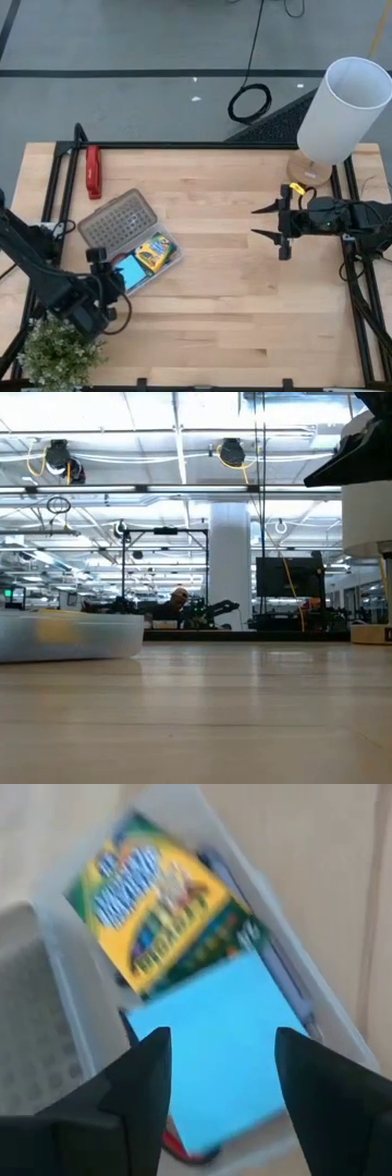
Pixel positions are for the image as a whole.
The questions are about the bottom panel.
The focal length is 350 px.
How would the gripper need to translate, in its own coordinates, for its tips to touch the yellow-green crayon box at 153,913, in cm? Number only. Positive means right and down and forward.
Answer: (-3.2, -2.6, 9.3)
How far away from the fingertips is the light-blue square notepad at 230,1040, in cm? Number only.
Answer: 5.9
